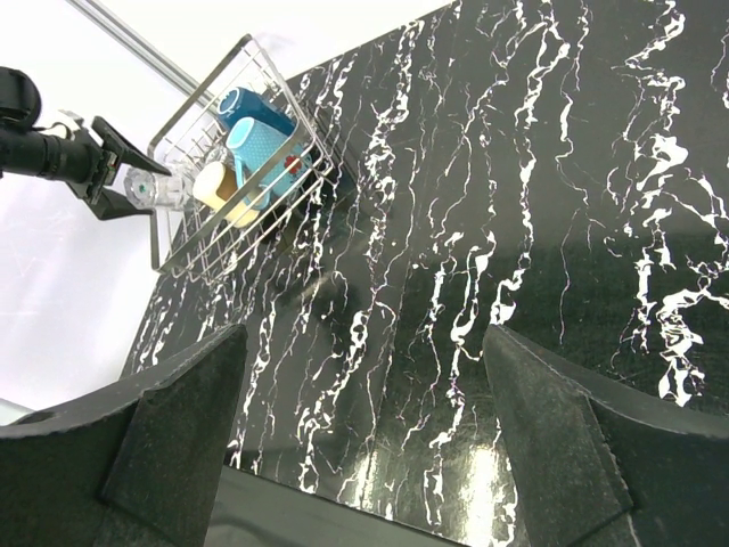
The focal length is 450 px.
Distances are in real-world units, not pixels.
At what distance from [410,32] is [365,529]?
0.690 metres

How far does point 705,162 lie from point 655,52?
0.470 ft

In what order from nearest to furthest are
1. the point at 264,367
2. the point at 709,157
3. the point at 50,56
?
1. the point at 709,157
2. the point at 264,367
3. the point at 50,56

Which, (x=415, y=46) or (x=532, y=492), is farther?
(x=415, y=46)

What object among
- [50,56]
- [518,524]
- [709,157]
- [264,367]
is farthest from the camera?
[50,56]

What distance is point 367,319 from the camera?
1.692ft

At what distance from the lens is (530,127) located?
1.606 ft

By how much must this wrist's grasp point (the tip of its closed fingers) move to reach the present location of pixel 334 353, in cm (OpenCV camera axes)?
(-3.9, 6.9, 37.5)

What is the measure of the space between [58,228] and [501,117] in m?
0.776

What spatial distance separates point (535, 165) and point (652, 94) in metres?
0.120

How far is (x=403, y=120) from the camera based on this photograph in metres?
0.622

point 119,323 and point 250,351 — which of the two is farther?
point 119,323

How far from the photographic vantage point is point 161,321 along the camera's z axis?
79.7 centimetres

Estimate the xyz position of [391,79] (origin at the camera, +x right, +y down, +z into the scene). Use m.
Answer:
(0.034, -0.306, 0.682)

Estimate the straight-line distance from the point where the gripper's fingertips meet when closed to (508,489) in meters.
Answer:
0.280

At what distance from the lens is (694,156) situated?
37.4cm

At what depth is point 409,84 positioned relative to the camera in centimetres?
64.8

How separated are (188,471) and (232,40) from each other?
3.116 feet

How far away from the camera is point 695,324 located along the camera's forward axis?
32.7 cm

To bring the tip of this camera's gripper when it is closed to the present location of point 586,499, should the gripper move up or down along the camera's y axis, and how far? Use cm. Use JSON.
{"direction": "down", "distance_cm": 2.2}

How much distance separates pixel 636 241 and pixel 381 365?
26.8 cm

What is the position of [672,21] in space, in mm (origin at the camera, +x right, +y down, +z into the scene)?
(302, -256, 439)

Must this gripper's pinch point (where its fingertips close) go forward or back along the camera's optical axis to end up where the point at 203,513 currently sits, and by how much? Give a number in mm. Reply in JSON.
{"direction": "back", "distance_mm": 37}

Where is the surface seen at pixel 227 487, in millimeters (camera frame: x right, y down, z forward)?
(-172, 253, 537)

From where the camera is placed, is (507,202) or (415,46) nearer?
(507,202)

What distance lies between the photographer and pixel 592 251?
0.394m

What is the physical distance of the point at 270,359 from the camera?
23.03 inches
